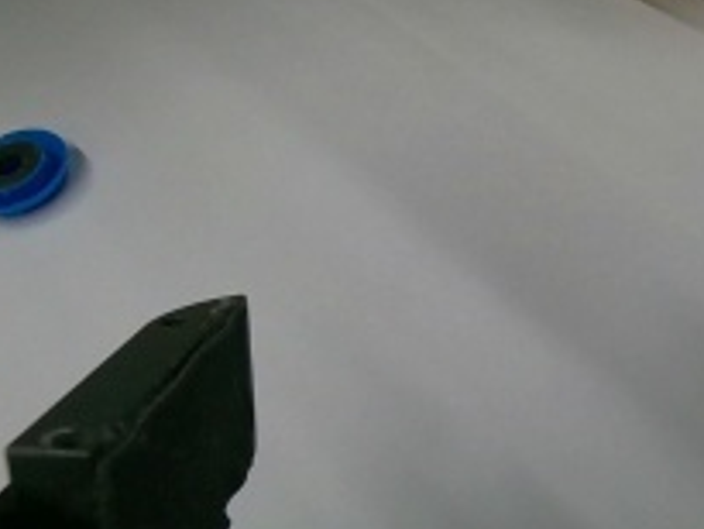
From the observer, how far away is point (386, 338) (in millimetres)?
170

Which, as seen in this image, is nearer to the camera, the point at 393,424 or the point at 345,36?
the point at 393,424

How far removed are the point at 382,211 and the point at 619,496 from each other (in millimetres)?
90

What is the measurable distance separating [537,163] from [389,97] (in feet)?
0.16

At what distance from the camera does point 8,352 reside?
189 mm

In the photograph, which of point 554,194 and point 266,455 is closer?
point 266,455

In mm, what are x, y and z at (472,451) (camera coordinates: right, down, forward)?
(25, 39, 151)

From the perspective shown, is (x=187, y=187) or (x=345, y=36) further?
(x=345, y=36)

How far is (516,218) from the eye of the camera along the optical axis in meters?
0.18

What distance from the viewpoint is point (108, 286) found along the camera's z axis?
7.66 inches

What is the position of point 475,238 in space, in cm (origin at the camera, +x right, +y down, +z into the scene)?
(3.1, -0.6, 18.2)

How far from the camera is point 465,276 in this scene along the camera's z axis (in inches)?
6.91

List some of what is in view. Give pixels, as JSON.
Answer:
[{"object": "blue ring", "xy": [15, 173]}]

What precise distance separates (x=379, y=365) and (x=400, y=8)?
0.414ft

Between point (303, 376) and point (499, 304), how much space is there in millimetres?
47

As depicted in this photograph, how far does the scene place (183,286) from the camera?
0.623ft

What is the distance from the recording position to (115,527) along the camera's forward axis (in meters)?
0.07

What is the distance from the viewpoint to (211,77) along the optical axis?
23.5cm
